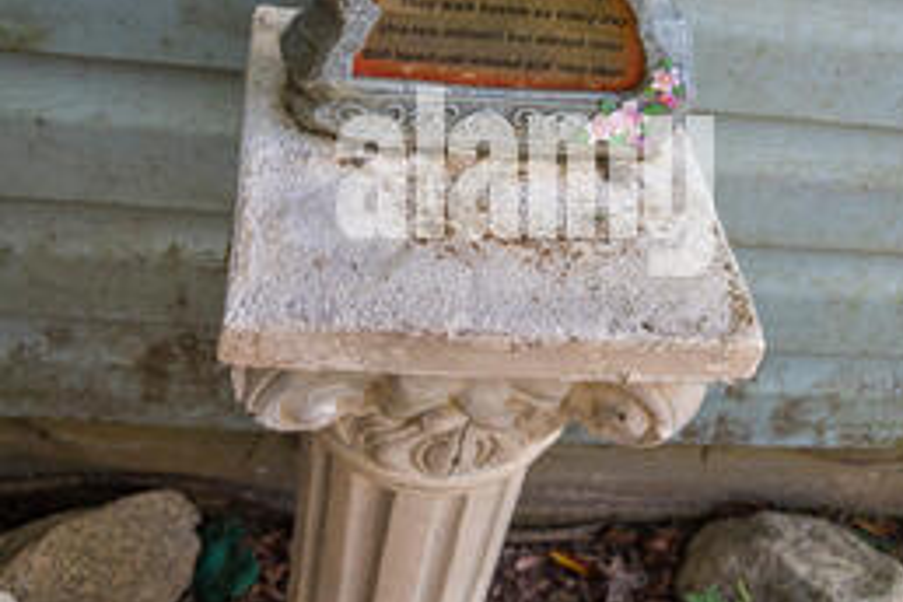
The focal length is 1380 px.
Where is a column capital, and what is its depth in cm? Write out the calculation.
Pixel: (460, 414)
Opposite edges: (239, 400), (687, 418)
Size in the image = √((687 − 239)² + (418 − 400)²) = 448 px
Physical size ≈ 26.2 cm
Distance from the camera = focal length × physical size / size in the image = 1380 × 26.2 / 448 = 80.7 cm
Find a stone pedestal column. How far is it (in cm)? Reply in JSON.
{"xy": [425, 463], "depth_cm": 84.7}
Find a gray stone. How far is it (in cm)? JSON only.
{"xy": [803, 589], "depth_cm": 129.5}
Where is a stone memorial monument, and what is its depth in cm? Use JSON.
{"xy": [463, 229], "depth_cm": 76.9}
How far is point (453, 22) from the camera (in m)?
0.768
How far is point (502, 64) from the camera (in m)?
0.783
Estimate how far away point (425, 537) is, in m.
0.910
